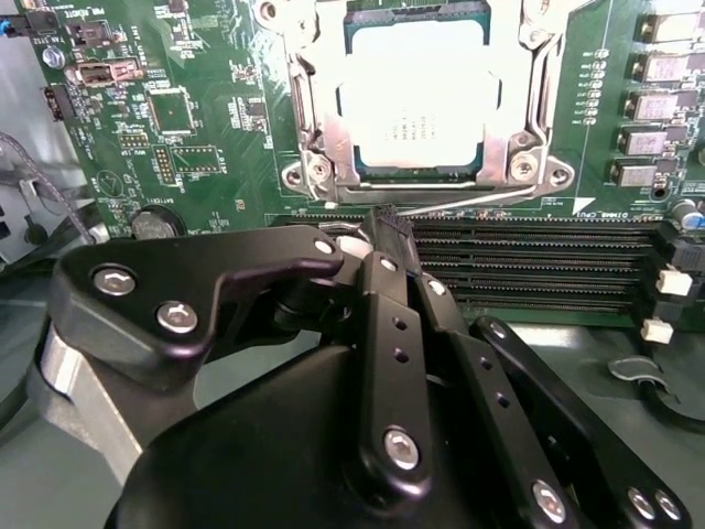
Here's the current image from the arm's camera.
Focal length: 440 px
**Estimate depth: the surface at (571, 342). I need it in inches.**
6.8

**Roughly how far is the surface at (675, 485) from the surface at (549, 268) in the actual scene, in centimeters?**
7.5

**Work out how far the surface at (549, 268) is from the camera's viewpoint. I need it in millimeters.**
162

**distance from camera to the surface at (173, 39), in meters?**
0.149

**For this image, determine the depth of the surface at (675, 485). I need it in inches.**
4.9

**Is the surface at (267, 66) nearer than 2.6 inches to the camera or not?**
no

